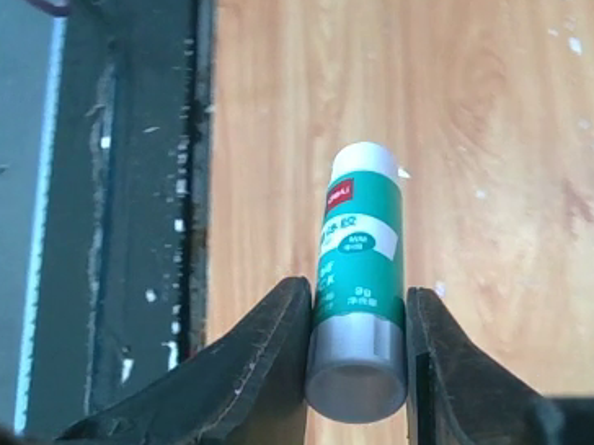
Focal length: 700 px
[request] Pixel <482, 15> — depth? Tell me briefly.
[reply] Depth: 13.1 inches.
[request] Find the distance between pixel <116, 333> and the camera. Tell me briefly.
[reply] Pixel <116, 333> sits about 16.7 inches away.
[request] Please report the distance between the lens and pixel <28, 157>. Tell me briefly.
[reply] The depth is 20.1 inches.
